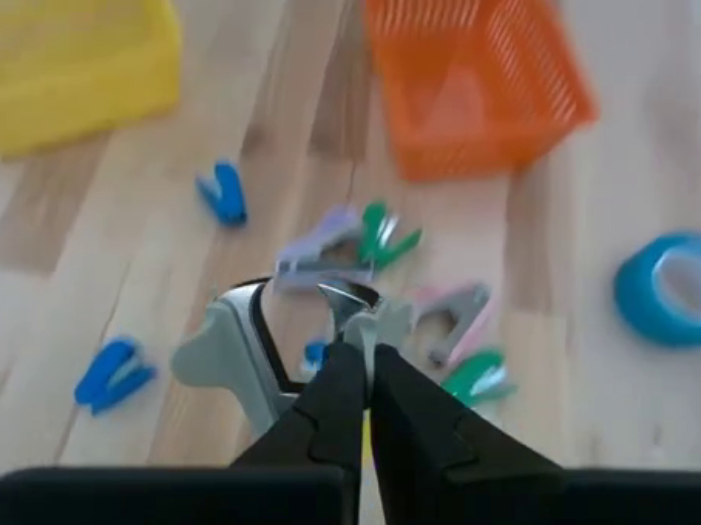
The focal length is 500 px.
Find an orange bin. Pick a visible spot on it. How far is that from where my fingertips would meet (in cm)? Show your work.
Where the fingertips would meet: at (365, 365), depth ≈ 10.9 cm
Orange bin: at (490, 99), depth ≈ 35.0 cm
Ahead = object depth − fingertip depth = 35.0 − 10.9 = 24.1 cm
Right of the fingertips ≈ 11.1 cm
Down from the fingertips ≈ -14.5 cm
Straight-line distance = √(ahead² + right² + down²) = √(24.1² + 11.1² + (-14.5)²) = 30.2 cm
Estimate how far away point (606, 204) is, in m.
0.317
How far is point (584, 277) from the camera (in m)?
0.297
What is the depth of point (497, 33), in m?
0.353
